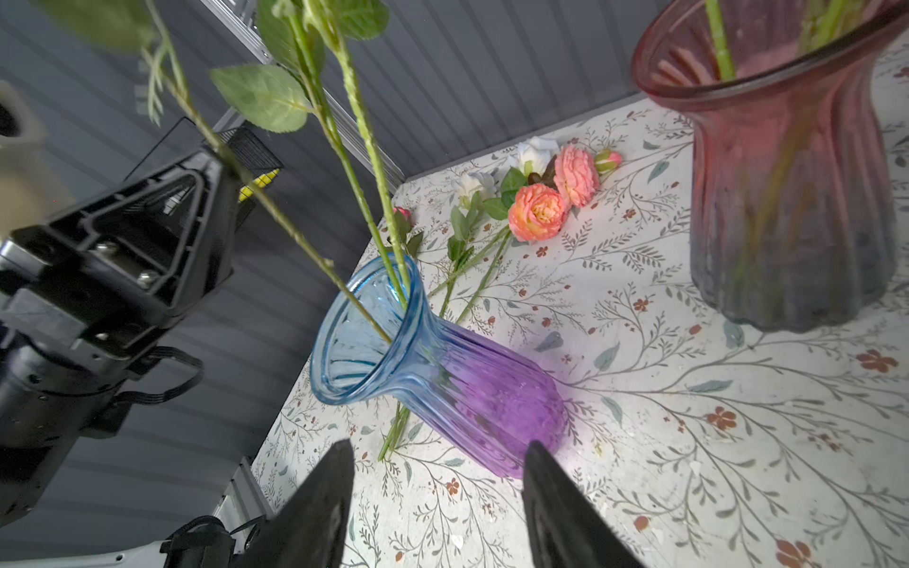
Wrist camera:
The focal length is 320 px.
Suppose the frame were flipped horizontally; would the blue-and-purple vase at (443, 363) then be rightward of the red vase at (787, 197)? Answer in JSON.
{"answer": "yes"}
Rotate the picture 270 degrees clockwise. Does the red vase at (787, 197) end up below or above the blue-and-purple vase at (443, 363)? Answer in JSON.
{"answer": "above"}
